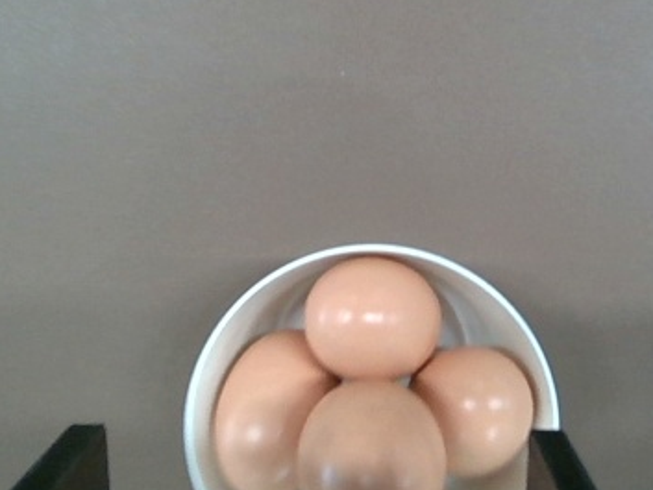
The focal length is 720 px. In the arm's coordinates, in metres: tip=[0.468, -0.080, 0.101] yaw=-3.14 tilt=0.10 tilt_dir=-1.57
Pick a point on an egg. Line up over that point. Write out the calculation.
Egg: at (274, 385)
Spot straight below the gripper: (333, 378)
Error right in the picture ≈ -0.020 m
Error up in the picture ≈ -0.006 m
Picture right, in the arm's axes = (cos(yaw), sin(yaw)) = (cos(-3.14), sin(-3.14)) = (-1.000, -0.002)
Picture up, in the arm's axes = (-sin(yaw), cos(yaw)) = (0.002, -1.000)
Move = error right × picture right + error up × picture up = -0.020 × (-1.000, -0.002) + (-0.006) × (0.002, -1.000) = (0.020, 0.006) m
Target = tip + move = (0.468, -0.080) + (0.020, 0.006) = (0.488, -0.074) m
Length of the move = √(0.020² + 0.006²) = 0.021 m
Lined up before the move (within 0.02 m)? 0.021 ≥ 0.02, so no
